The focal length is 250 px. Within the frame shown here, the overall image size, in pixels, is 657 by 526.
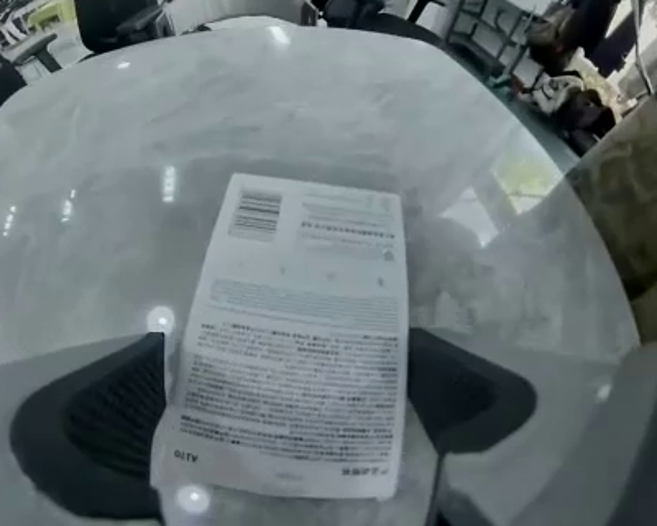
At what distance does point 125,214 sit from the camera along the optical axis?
120 mm

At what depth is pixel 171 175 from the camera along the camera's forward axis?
0.14 metres

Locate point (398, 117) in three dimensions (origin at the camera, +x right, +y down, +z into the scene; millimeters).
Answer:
(64, -124, 191)

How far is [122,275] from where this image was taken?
110 mm

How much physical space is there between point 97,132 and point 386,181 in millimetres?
239

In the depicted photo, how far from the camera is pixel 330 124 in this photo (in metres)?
0.17

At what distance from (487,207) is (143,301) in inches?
9.09

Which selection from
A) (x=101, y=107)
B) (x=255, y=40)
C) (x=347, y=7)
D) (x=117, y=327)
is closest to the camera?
(x=117, y=327)

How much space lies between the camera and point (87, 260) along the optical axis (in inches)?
4.20

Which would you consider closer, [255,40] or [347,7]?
[255,40]

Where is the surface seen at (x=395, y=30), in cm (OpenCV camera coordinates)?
(37.6, -111.8, 89.1)

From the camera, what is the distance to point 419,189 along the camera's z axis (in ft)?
0.54

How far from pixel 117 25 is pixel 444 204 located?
4.463 ft

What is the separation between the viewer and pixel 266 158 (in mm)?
152

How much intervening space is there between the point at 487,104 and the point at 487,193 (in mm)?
153

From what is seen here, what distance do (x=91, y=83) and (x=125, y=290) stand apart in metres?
0.26

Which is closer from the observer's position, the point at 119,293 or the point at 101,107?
the point at 119,293

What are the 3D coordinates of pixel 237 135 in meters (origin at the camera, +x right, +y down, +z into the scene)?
(-0.065, -0.091, 0.155)

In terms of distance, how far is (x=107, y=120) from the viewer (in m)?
0.14

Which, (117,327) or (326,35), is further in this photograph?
(326,35)

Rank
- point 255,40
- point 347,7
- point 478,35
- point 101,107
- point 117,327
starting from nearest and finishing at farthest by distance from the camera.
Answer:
point 117,327, point 101,107, point 255,40, point 347,7, point 478,35

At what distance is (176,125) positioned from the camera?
149 mm

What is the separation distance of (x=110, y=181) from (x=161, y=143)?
0.05 metres
